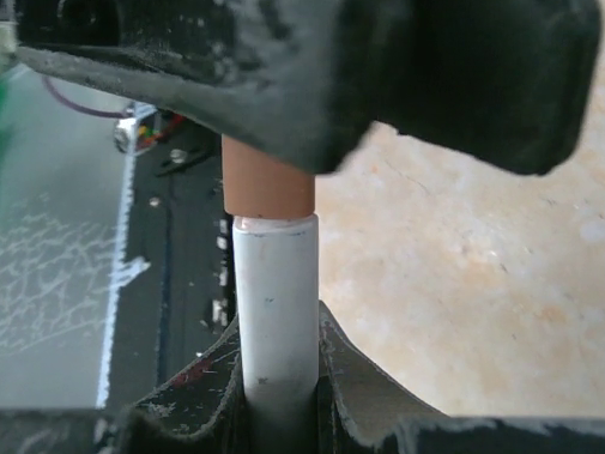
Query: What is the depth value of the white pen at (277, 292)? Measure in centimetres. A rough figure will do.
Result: 9 centimetres.
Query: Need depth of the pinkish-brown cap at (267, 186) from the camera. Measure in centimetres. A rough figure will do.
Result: The pinkish-brown cap at (267, 186) sits about 8 centimetres away.
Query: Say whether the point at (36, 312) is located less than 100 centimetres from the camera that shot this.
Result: Yes.
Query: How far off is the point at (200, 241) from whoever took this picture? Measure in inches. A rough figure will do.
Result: Roughly 17 inches.
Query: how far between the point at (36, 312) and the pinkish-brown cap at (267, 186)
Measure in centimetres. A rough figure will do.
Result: I'd say 51 centimetres.
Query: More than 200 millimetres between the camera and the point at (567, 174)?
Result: Yes.
